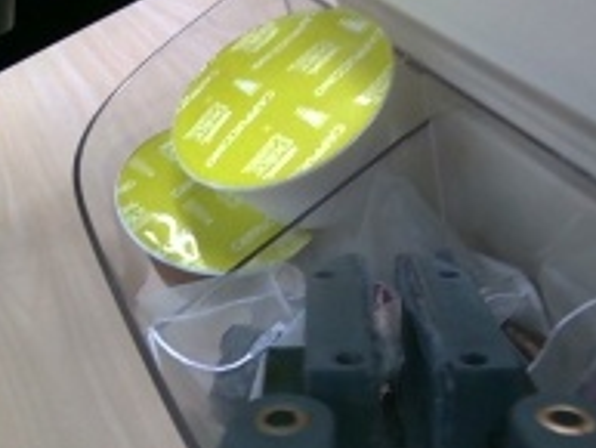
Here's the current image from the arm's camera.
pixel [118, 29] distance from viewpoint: 0.47 meters
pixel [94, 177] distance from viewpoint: 0.17 meters
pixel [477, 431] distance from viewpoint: 0.07 meters
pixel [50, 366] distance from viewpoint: 0.27 meters
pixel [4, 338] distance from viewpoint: 0.29 meters
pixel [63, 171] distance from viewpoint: 0.37 meters
